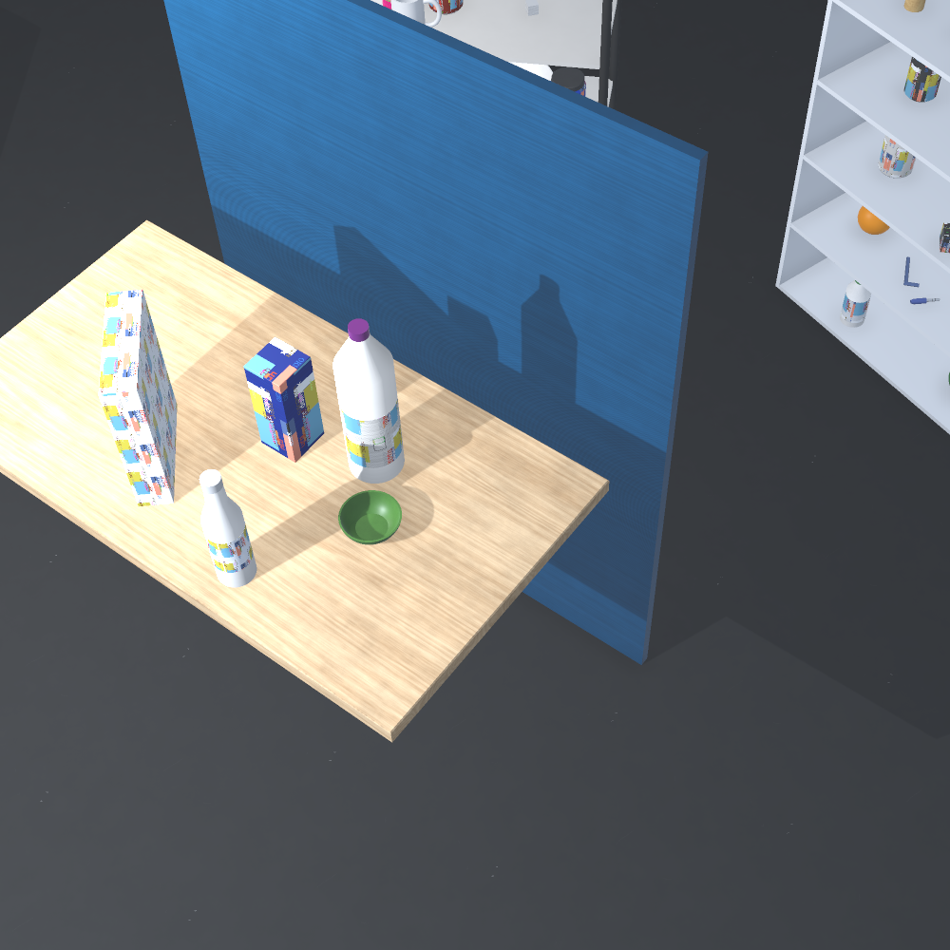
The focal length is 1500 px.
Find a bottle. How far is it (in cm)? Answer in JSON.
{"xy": [226, 533], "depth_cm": 210.8}
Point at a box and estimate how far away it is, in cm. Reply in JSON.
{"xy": [284, 399], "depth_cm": 223.5}
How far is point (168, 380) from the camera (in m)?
2.371
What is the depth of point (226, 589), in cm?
221.6
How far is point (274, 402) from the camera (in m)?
2.252
